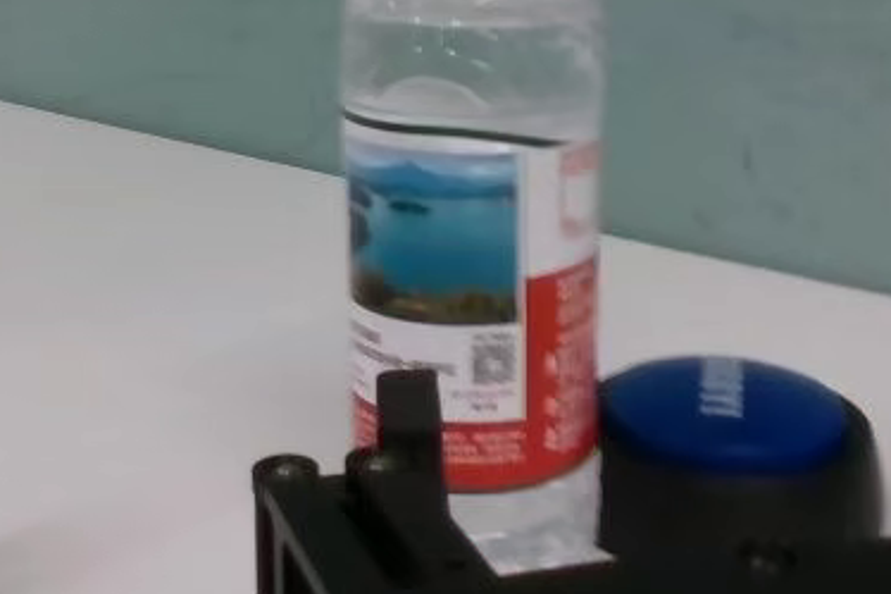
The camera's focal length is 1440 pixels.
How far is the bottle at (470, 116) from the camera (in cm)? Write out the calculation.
Real span ≈ 6.0 cm
Endpoints: (344, 116), (599, 116)
Apparent span = 599 - 344 = 255 px
Depth = focal length × real span / apparent span = 1440 × 6.0 / 255 = 33.9 cm
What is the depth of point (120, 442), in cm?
46.4
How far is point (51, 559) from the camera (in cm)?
39.4
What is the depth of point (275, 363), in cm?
52.6
